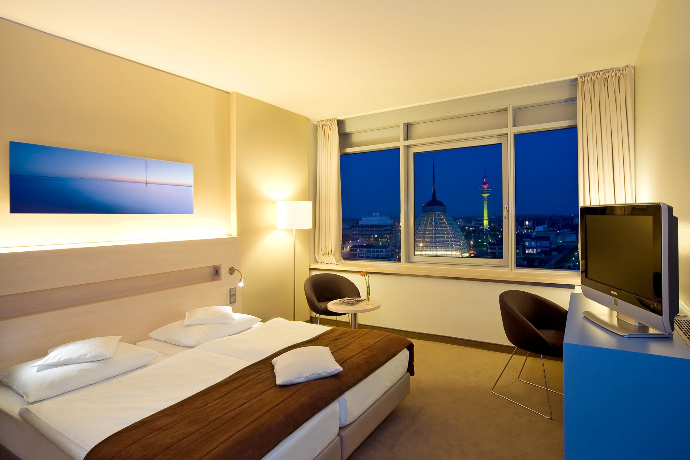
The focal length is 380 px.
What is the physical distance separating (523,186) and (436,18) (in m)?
2.41

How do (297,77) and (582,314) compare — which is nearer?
(582,314)

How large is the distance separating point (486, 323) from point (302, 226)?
2.37 meters

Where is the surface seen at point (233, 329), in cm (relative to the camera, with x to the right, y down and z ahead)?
(-95, 85, 323)

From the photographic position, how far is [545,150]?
169 inches

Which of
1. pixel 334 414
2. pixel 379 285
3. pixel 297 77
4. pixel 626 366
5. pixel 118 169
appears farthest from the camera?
pixel 379 285

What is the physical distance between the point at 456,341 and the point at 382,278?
1.15 metres

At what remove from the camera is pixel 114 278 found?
9.79 ft

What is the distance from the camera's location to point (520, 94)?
4250 millimetres

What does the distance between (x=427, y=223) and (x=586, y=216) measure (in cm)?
267

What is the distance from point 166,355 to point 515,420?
2.60 meters

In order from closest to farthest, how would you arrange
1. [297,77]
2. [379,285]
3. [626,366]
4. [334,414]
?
[626,366] < [334,414] < [297,77] < [379,285]

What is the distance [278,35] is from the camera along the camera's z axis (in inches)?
116

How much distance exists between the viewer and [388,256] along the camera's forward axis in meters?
5.32

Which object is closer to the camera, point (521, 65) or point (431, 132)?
point (521, 65)

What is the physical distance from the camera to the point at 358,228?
560 cm

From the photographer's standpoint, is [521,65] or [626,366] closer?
[626,366]

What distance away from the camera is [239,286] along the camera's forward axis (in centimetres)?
409

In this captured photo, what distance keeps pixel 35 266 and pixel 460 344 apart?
3976 mm

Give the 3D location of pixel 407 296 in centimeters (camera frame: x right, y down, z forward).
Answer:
(77, 82, 466)

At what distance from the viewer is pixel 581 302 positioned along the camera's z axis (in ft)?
8.32

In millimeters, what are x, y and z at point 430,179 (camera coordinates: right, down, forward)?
(1133, -671, 5016)

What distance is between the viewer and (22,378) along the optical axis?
2.17 metres
